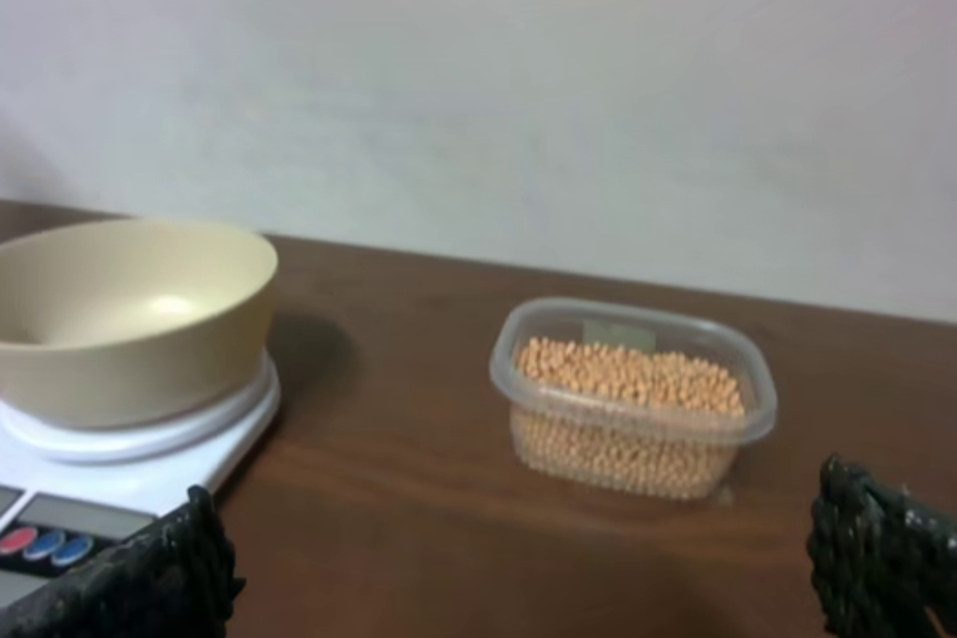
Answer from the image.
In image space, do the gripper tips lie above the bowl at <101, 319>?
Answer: no
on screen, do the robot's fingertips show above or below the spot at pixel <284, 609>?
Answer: above
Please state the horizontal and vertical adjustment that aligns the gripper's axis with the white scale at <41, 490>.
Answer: 23.1 cm to the left; 12.4 cm down
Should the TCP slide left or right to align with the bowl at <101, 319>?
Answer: left
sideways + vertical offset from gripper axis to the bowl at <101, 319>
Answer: 26.2 cm to the left; 8.2 cm down
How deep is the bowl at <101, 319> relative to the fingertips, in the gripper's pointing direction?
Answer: roughly 27.4 cm
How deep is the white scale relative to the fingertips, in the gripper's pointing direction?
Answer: roughly 15.7 cm
